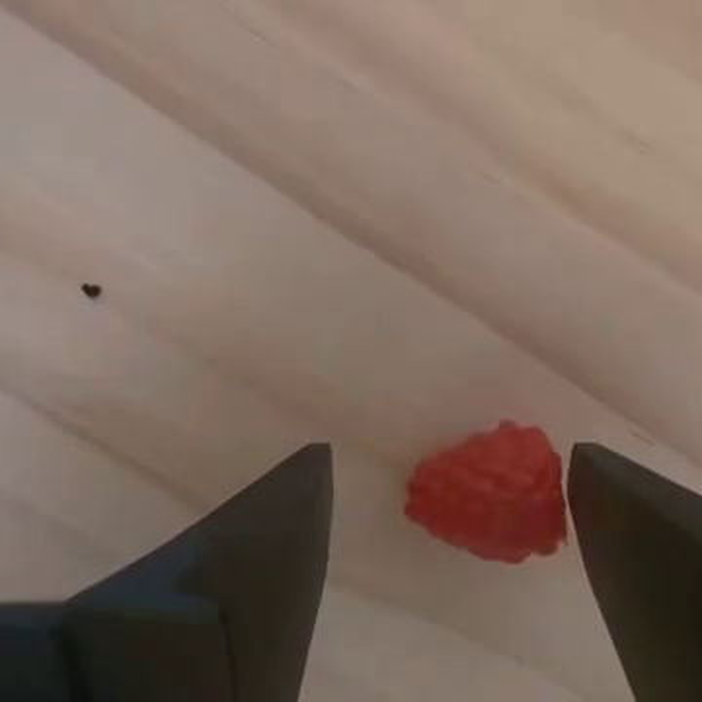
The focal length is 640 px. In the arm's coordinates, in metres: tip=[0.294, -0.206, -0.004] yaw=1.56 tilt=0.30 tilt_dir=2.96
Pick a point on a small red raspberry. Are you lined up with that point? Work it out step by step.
Small red raspberry: pixel (492, 494)
Spot straight below the gripper: (460, 462)
Gap right in the image ≈ 0.005 m
Gap up in the image ≈ -0.005 m
Image right, in the arm's axes = (cos(yaw), sin(yaw)) = (cos(1.56), sin(1.56)) = (0.011, 1.000)
Image up, in the arm's axes = (-sin(yaw), cos(yaw)) = (-1.000, 0.011)
Move = gap right * image right + gap up * image up = 0.005 * (0.011, 1.000) + (-0.005) * (-1.000, 0.011) = (0.005, 0.005) m
Goal = tip + move = (0.294, -0.206) + (0.005, 0.005) = (0.299, -0.201) m
Distance to move = sqrt(0.005^2 + 0.005^2) = 0.007 m
Lined up (within 0.02 m)? 0.007 < 0.02, so yes
